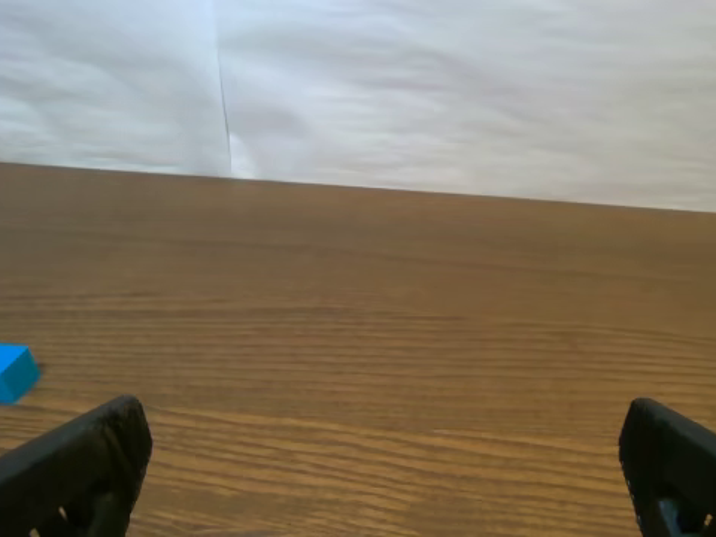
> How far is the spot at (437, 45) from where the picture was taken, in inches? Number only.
21.1
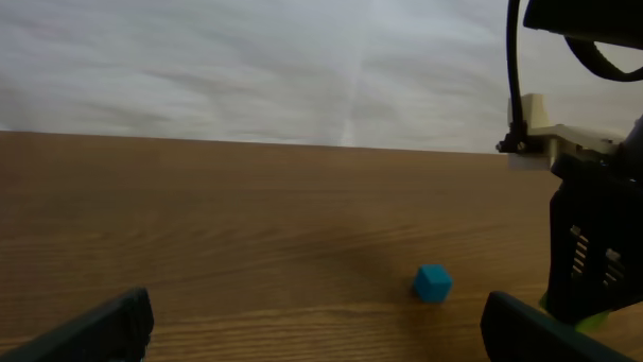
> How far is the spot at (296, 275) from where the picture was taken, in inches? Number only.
14.2
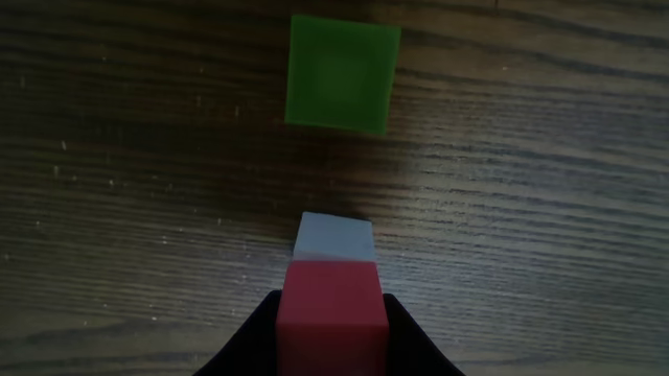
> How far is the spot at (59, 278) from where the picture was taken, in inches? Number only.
5.6
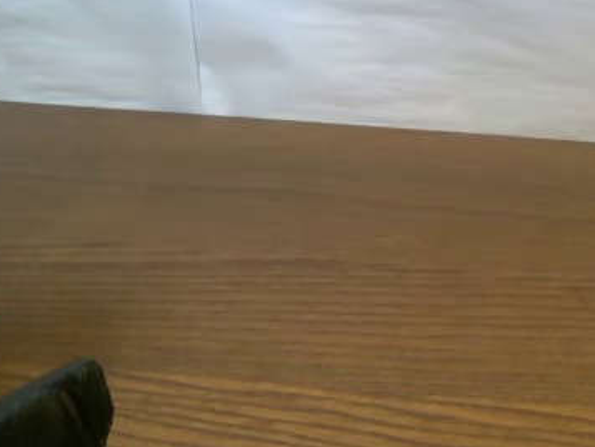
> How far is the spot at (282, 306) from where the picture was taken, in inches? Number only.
14.8
